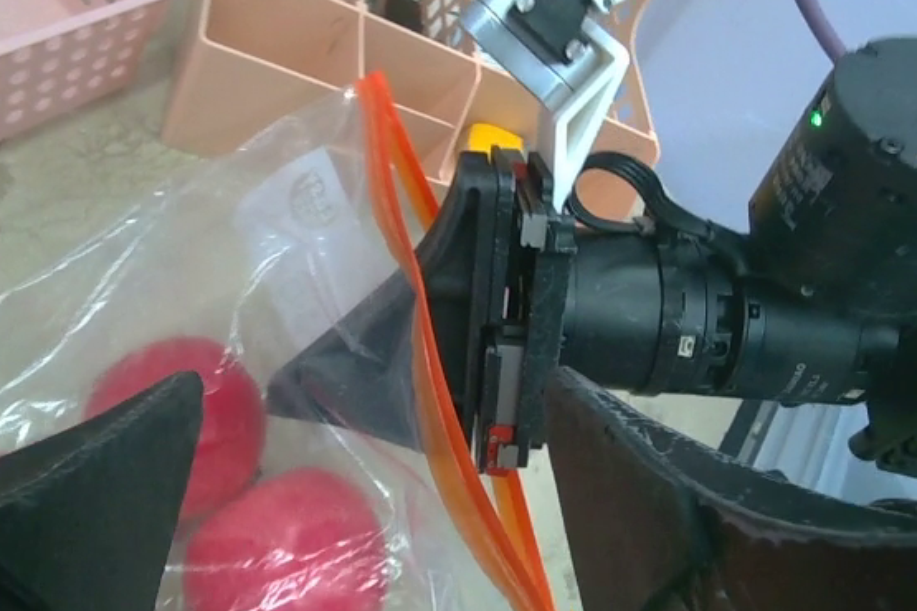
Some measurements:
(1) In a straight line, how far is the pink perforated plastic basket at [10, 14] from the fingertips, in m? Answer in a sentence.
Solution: The gap from the gripper tips to the pink perforated plastic basket at [10, 14] is around 0.324 metres.
